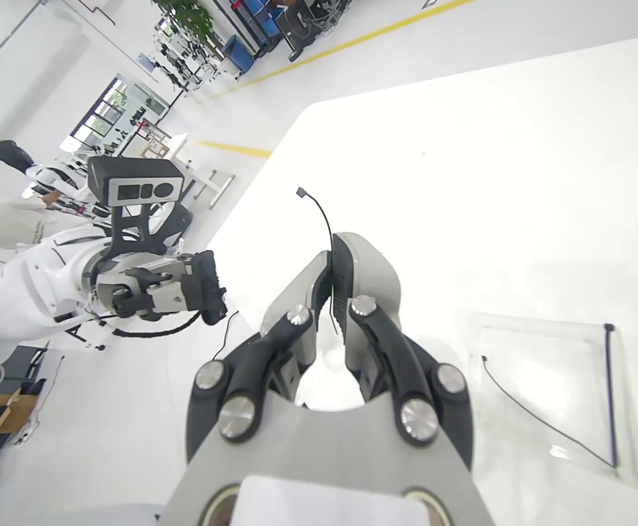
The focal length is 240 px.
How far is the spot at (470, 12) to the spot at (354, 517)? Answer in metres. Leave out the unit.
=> 2.470
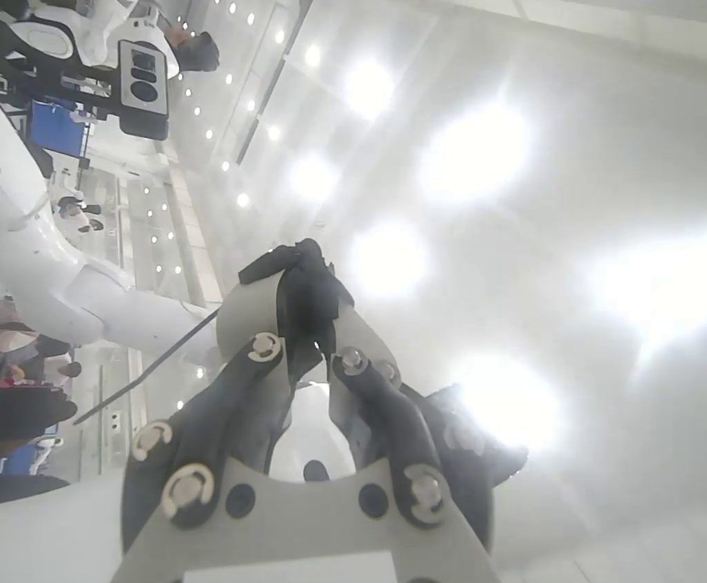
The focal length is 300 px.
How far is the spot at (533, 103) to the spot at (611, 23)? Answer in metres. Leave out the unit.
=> 1.104
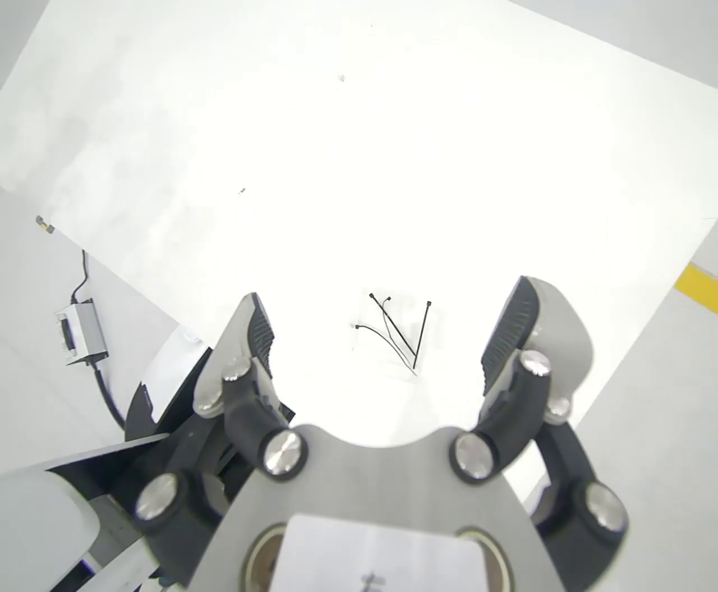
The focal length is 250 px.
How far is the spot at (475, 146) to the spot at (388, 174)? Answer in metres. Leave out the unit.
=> 0.114
